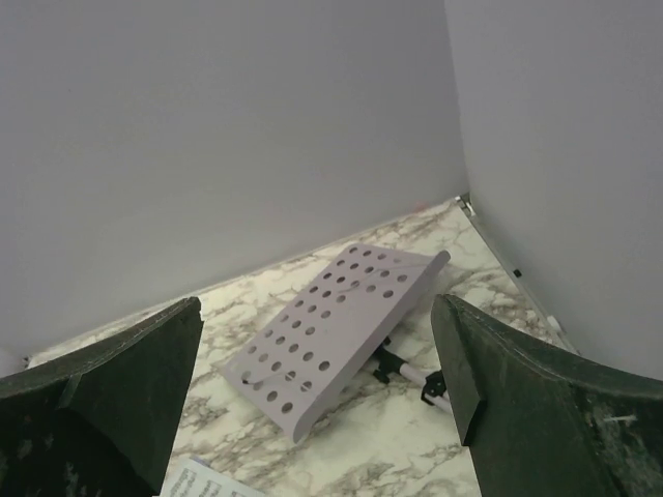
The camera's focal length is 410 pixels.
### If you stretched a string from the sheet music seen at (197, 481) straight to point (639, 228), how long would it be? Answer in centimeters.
70.1

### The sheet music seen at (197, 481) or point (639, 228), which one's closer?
point (639, 228)

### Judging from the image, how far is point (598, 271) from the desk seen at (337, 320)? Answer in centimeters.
40.9

